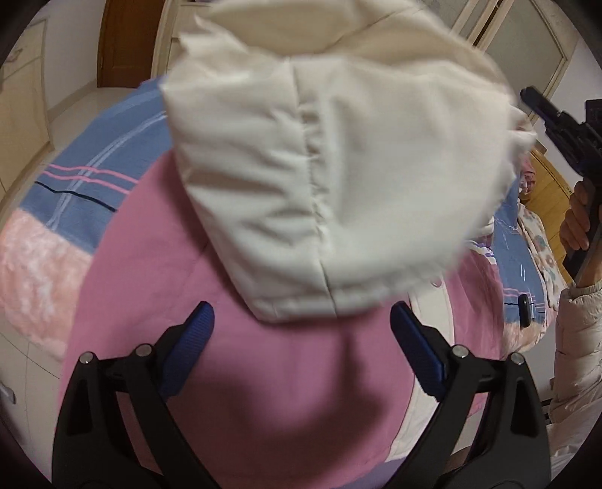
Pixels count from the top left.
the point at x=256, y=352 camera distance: 124 mm.
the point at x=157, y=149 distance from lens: 194 mm.
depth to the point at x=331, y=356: 137 mm.
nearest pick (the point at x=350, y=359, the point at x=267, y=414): The point at x=267, y=414.
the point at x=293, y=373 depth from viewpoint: 124 mm.
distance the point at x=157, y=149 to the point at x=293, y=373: 237 mm.
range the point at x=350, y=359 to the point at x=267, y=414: 66 mm.
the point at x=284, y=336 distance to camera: 136 mm.
